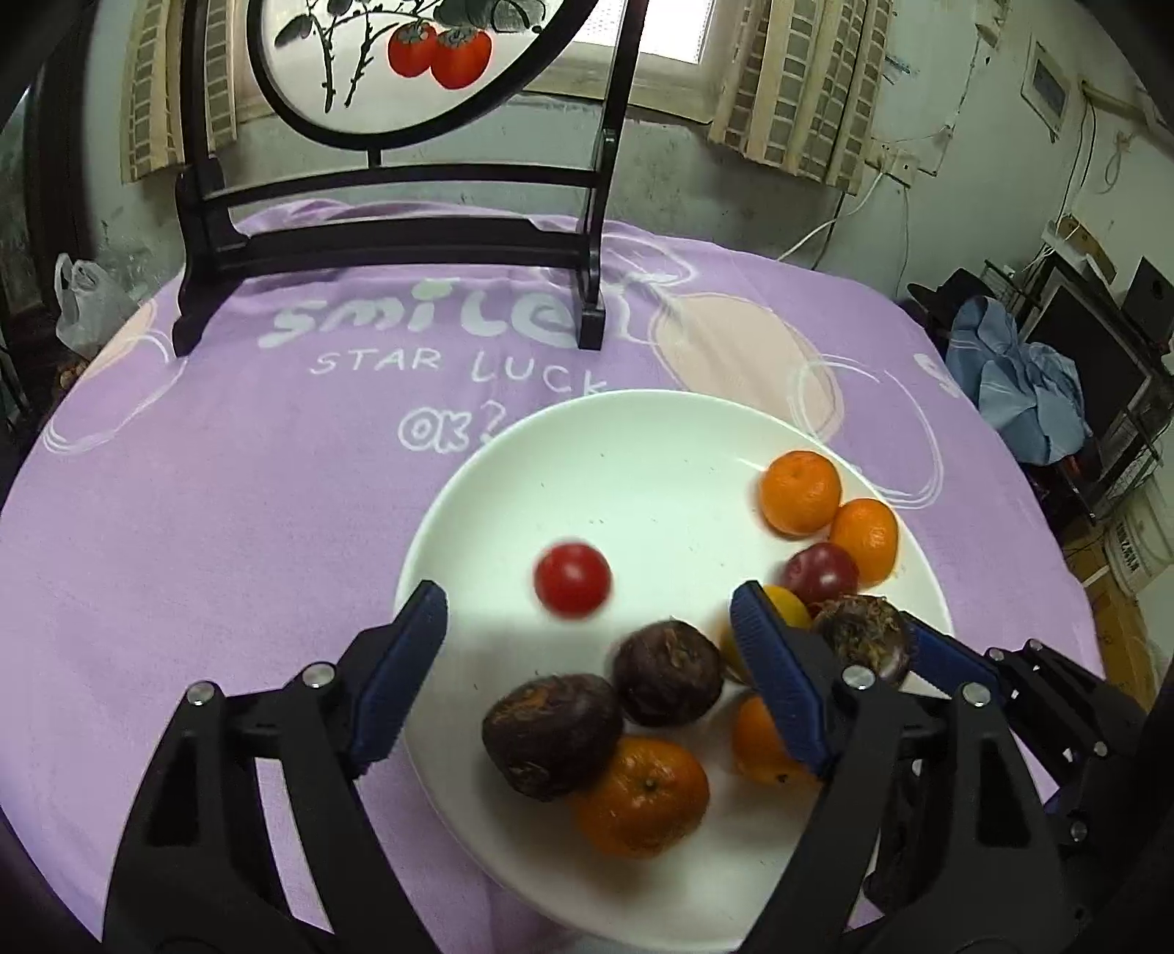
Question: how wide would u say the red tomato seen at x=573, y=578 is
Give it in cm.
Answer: I'd put it at 3.1 centimeters.

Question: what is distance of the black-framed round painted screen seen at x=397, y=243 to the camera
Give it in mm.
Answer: About 299 millimeters.

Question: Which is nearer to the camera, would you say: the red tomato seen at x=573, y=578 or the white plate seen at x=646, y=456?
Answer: Closer: the red tomato

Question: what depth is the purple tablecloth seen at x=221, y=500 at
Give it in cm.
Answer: 17.6 centimeters, roughly.

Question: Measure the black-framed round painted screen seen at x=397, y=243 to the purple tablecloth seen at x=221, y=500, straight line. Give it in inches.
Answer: roughly 9.1 inches

